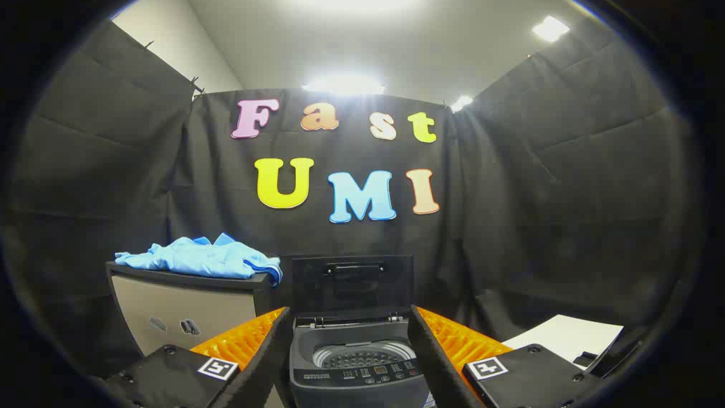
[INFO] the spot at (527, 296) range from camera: 0.854 metres
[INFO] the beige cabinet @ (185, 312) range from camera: 0.296 metres
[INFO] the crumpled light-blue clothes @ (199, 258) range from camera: 0.352 metres
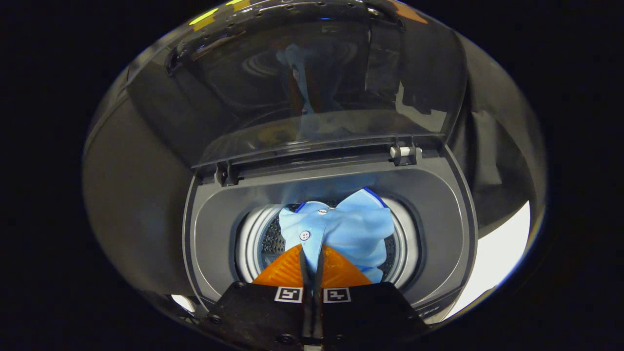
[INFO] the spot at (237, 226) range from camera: 0.223 metres
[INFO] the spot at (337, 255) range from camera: 0.113 metres
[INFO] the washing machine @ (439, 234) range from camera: 0.130 metres
